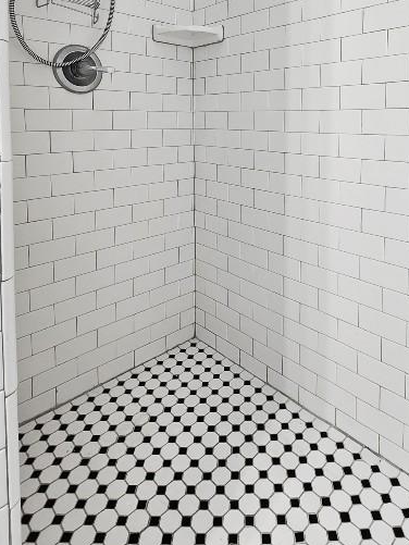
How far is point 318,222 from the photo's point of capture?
160 cm

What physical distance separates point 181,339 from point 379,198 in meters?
1.27

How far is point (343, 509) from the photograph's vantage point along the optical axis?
1370 millimetres

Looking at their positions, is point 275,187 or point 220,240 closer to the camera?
point 275,187

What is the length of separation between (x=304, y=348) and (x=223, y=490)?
583mm

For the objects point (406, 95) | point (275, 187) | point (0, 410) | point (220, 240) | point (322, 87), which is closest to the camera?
point (0, 410)

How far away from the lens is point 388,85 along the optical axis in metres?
1.27

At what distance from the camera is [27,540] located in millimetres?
1326

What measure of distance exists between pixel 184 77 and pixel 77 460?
5.27 feet

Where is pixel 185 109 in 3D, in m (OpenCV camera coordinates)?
(-0.09, -0.77, 2.01)

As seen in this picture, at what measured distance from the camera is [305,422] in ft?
5.71

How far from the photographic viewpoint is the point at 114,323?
1989 millimetres

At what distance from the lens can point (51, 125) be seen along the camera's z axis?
1.62 m

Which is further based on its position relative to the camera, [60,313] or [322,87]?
[60,313]

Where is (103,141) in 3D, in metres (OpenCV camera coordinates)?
(-0.40, -0.53, 1.77)

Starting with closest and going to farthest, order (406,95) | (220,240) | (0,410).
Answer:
(0,410) → (406,95) → (220,240)

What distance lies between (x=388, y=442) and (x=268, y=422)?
44 centimetres

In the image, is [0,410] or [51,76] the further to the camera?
[51,76]

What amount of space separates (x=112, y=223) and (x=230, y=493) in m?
1.09

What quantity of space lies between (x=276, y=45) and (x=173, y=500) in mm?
1597

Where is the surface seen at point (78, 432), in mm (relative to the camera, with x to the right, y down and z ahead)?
(-455, 576, 1729)

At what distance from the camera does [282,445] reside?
163cm

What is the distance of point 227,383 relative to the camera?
1980mm
